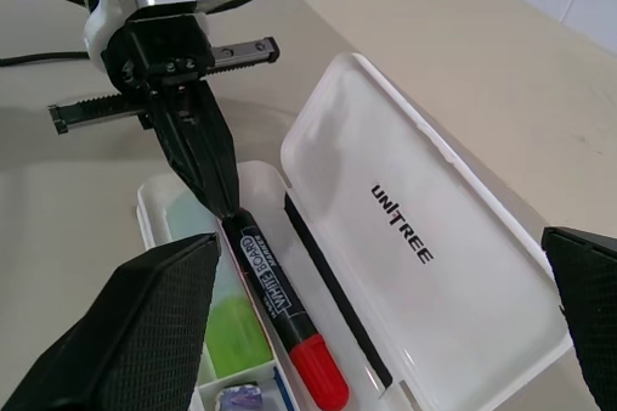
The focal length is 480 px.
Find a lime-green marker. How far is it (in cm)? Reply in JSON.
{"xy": [236, 342], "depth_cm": 20.8}
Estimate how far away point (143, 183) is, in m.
0.287
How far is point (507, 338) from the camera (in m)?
0.188
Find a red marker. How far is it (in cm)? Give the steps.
Location: (304, 342)
Opposite edges: (271, 320), (301, 304)
Size in pixels = √((301 - 271)² + (320 - 304)²) = 34 px
True size ≈ 1.6 cm
Depth = focal length · true size / size in pixels = 480 · 1.6 / 34 = 22.6 cm
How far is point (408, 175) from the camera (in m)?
0.230
